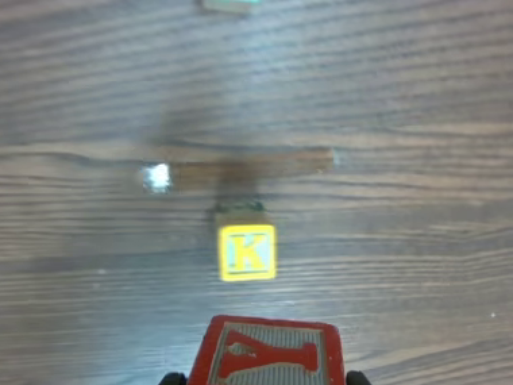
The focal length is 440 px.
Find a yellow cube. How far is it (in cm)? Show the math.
Position in the image: (246, 241)
Edges: (219, 253), (276, 253)
Apparent size = 276 - 219 = 57 px
True size: about 3.0 cm
Depth = focal length * true size / apparent size = 440 * 3.0 / 57 = 23.2 cm
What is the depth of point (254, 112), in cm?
27.3
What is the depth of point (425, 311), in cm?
32.6
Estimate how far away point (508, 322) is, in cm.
33.6
